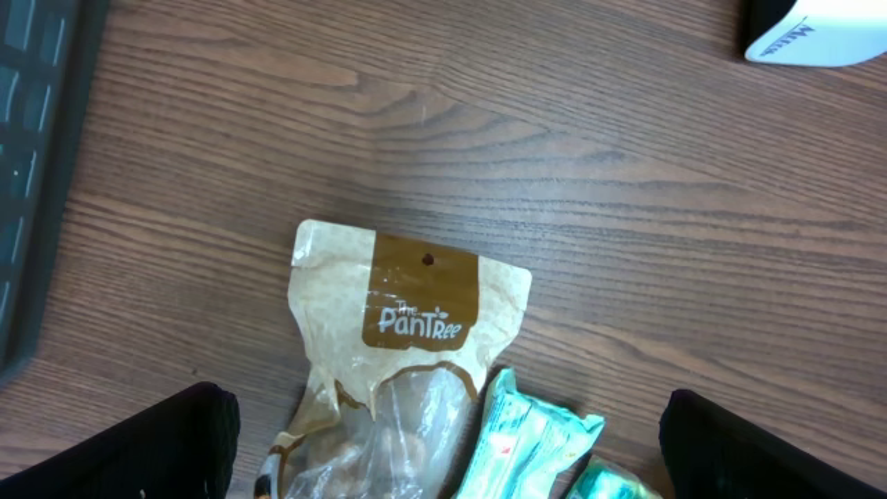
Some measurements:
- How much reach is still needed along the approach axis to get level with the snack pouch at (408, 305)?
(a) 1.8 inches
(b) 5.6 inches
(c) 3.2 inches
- b
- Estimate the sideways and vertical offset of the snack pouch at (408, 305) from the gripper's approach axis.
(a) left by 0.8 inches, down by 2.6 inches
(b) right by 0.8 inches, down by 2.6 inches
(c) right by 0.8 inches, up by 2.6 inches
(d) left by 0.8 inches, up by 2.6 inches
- a
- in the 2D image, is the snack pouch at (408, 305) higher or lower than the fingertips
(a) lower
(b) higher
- b
